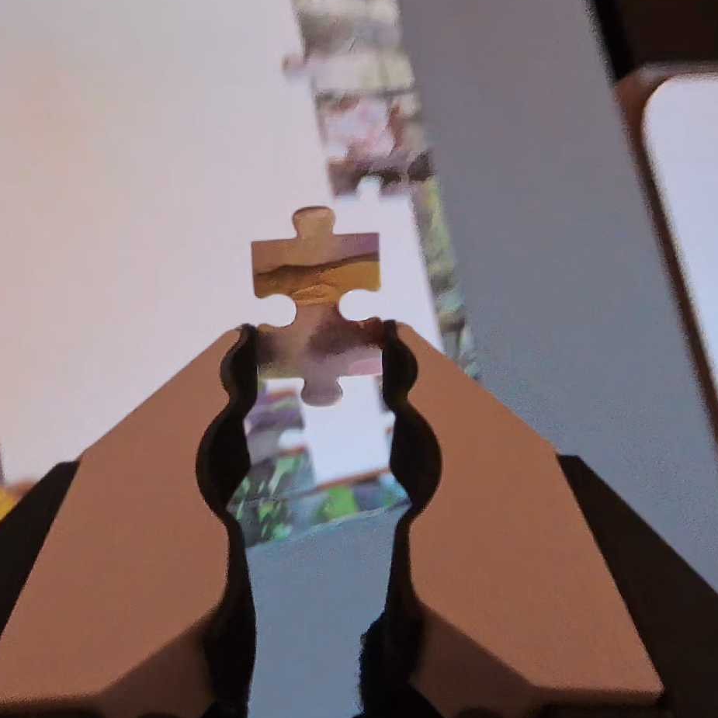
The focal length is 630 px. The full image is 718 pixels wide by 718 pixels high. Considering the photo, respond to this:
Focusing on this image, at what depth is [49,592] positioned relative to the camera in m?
0.071

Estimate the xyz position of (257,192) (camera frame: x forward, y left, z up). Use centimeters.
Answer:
(22.3, 3.7, 5.8)

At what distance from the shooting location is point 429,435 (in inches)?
3.92

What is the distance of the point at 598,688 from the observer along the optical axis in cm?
6.4

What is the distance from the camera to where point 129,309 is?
0.650ft

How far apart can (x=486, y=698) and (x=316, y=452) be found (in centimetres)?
15.3

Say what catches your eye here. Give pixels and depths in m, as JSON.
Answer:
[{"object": "part-filled jigsaw board", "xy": [67, 125], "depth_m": 0.200}, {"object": "half-assembled puzzle", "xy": [36, 93], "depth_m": 0.198}]

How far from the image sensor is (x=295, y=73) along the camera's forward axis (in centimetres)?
23.8

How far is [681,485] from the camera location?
0.925 ft

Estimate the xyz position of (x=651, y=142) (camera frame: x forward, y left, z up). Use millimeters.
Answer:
(306, -136, 101)

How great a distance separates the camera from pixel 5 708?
5.9cm

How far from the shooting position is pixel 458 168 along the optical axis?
0.857 feet
